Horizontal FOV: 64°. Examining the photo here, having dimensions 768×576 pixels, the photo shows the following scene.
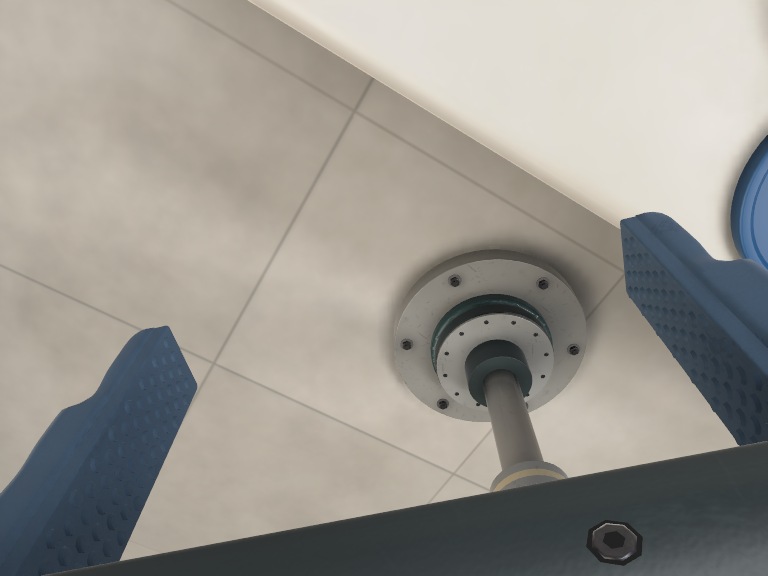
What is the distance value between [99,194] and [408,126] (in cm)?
57.5

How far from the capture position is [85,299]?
1.229 metres

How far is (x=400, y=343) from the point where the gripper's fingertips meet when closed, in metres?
1.070

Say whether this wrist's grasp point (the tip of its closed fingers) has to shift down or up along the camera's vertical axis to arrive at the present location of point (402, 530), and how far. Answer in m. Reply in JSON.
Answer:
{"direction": "down", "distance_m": 0.019}

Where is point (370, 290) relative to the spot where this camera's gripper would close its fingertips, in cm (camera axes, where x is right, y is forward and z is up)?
(-2.9, 106.5, 0.0)

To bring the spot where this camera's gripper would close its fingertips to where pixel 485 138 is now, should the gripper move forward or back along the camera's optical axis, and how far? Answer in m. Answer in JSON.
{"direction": "forward", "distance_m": 0.132}

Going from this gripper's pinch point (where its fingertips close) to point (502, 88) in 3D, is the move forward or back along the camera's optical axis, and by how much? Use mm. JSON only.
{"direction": "forward", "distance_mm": 117}

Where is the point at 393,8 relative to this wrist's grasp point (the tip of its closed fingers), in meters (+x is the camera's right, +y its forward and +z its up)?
(0.001, 0.103, 0.120)

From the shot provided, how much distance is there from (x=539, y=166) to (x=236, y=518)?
1431mm

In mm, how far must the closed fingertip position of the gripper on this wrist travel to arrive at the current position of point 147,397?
60

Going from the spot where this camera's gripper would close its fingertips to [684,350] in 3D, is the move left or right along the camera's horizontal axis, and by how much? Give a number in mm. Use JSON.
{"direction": "right", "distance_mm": 54}

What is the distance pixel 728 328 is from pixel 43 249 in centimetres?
129.3

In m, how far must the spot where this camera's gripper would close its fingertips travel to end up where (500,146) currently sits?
0.159

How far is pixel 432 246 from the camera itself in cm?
117.4

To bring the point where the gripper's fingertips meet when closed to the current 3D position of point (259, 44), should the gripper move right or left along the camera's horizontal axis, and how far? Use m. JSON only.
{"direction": "left", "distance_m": 0.206}

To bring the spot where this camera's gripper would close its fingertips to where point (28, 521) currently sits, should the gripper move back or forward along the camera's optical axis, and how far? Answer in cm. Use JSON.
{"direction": "back", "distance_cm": 5.3}

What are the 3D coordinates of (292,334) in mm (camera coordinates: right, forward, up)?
(-187, 1264, -95)

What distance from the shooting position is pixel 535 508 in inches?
2.39

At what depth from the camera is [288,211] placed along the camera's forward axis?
44.98 inches

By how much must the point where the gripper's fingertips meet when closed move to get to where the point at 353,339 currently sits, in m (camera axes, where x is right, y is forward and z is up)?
(-0.065, 1.117, -0.101)
